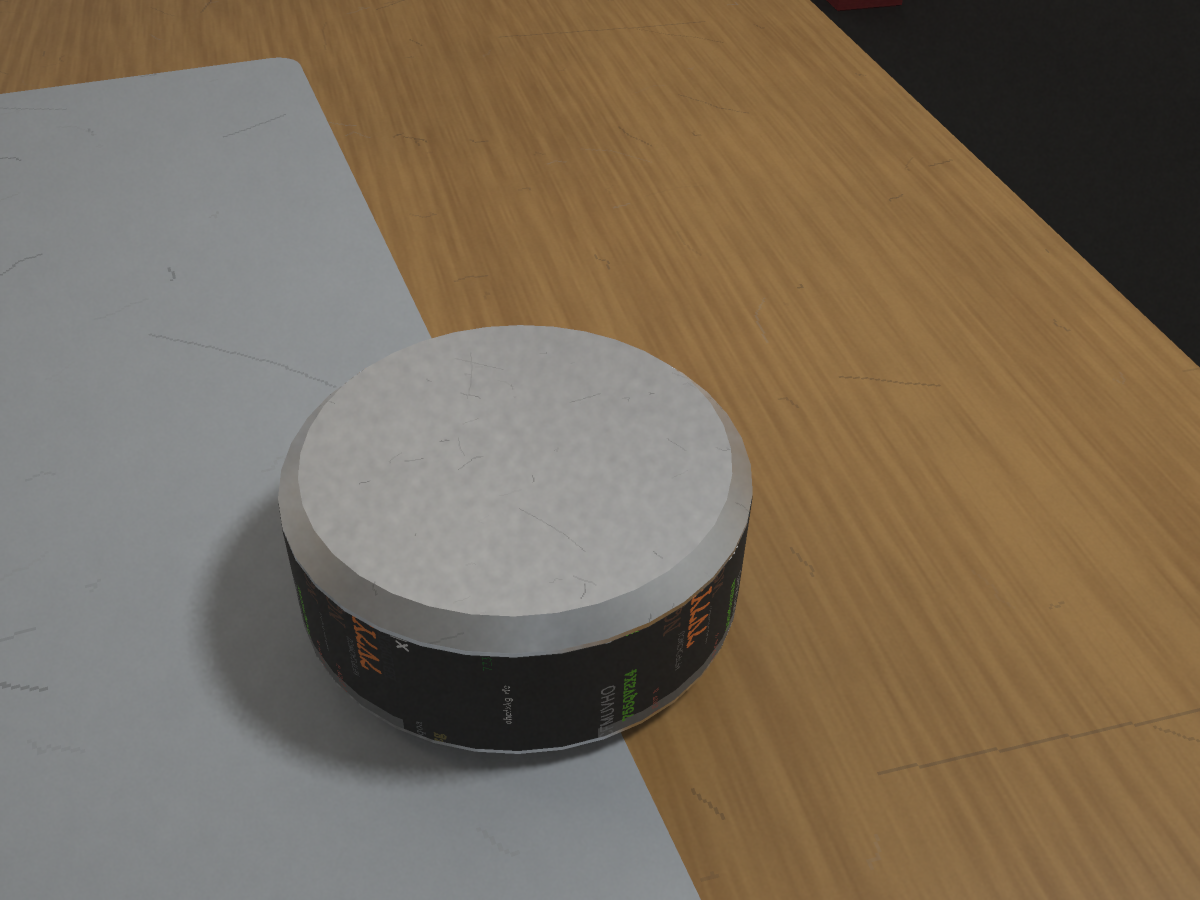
i need the depth for the spot at pixel (558,826)
Measure in cm. Roughly is fine. -> about 19 cm
Need depth of the can at (516,536) from the camera. Measure in cm. Roughly is fine. -> about 19 cm
What is the distance between the camera and the spot at pixel (979,496)? Measure in cm. Roughly is fine. -> about 25 cm
Of the spot at pixel (764,126) and the spot at pixel (489,748), which sits deeper in the scene? -> the spot at pixel (764,126)
If I'm looking through this camera, how far away is the spot at pixel (646,485)? Measure in cm. Roughly is fine. -> about 20 cm
Estimate how far from the lens the spot at pixel (487,460) is. Measure in cm. Roughly is fine. -> about 21 cm
